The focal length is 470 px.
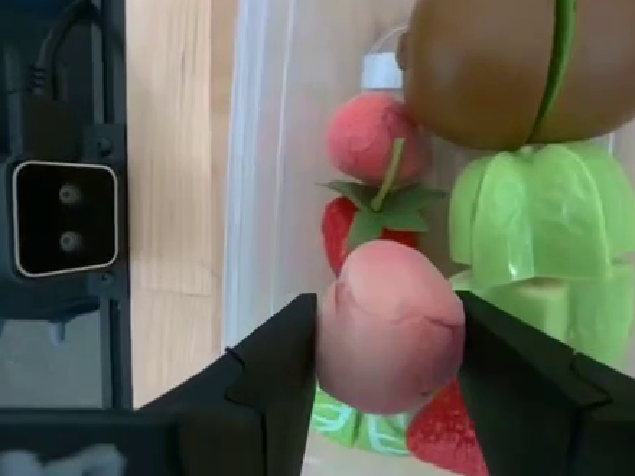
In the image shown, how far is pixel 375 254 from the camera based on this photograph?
0.314 feet

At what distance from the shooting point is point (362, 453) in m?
0.181

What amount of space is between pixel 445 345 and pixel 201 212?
13.7 cm

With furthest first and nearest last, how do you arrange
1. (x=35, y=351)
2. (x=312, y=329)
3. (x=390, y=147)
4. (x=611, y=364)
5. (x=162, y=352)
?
(x=35, y=351), (x=162, y=352), (x=390, y=147), (x=611, y=364), (x=312, y=329)

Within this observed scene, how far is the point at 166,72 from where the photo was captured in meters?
0.200

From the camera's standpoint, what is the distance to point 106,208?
0.653 ft

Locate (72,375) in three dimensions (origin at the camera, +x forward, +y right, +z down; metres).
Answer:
(1.231, -0.630, 0.356)

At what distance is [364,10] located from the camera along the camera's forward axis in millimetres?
165

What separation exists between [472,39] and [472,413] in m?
0.082

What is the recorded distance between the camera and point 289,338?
8.0 centimetres

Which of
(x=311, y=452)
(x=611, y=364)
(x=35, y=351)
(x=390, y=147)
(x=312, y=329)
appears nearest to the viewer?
(x=312, y=329)

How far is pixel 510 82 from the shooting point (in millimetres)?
105

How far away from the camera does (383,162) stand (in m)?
0.138

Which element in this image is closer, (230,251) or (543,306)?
(543,306)

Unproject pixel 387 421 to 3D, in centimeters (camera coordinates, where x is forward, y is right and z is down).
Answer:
(13.1, 2.0, 5.2)

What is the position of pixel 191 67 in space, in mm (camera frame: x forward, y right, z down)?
(195, -52, -71)

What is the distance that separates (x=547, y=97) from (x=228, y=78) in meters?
0.125

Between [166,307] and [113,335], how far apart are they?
37mm

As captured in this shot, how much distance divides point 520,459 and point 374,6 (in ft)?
0.488

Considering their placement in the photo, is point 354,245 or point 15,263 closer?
point 354,245

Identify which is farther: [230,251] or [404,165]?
[230,251]

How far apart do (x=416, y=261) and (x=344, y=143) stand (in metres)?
0.061

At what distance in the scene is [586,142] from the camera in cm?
11.4
